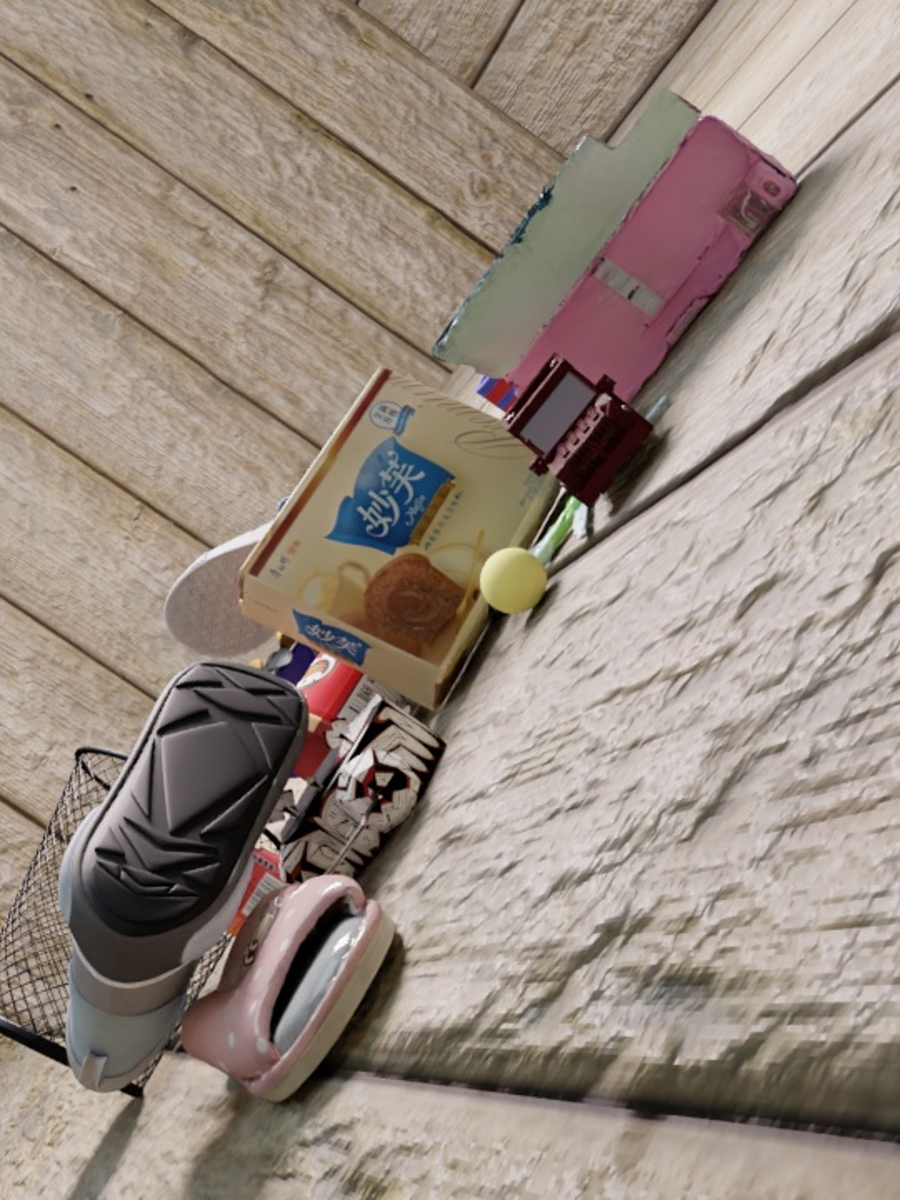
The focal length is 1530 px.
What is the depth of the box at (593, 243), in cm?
103.1
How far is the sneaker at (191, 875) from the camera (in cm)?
88.2
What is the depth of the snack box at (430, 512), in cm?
104.3
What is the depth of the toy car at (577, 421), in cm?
95.6
